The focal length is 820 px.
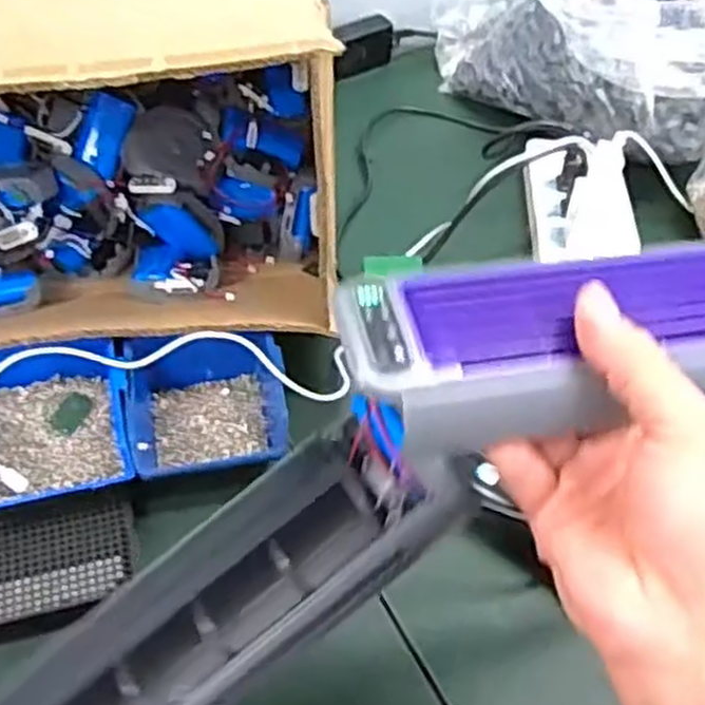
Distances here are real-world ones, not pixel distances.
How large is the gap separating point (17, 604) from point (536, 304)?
0.418 m

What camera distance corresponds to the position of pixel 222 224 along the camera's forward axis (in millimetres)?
745

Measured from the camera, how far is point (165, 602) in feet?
1.315

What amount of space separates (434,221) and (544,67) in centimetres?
20.6

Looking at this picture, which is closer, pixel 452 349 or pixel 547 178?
pixel 452 349

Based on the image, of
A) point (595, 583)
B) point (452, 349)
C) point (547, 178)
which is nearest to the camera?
point (595, 583)

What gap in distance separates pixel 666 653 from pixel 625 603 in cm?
2.0

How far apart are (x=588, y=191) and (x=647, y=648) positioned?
1.922 feet

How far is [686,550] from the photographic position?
0.269 m

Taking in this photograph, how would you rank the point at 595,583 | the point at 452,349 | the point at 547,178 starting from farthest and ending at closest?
the point at 547,178, the point at 452,349, the point at 595,583

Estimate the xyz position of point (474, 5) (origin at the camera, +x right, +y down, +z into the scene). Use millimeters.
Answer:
(153, -425, 1049)

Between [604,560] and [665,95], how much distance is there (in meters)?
0.653

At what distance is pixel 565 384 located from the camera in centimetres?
31.1

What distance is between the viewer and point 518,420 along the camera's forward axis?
12.49 inches

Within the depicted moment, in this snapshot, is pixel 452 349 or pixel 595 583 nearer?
pixel 595 583

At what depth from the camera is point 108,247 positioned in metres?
0.744

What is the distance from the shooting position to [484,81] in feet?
3.181

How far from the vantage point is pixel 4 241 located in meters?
0.673

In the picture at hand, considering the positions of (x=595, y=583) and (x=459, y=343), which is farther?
(x=459, y=343)

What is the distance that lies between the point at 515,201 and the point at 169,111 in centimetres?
35.2

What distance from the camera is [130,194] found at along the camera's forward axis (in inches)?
28.07

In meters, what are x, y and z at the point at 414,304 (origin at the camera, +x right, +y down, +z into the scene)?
(0.024, -0.017, 0.318)

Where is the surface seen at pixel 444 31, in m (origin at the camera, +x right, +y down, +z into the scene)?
(0.117, -0.396, 1.056)
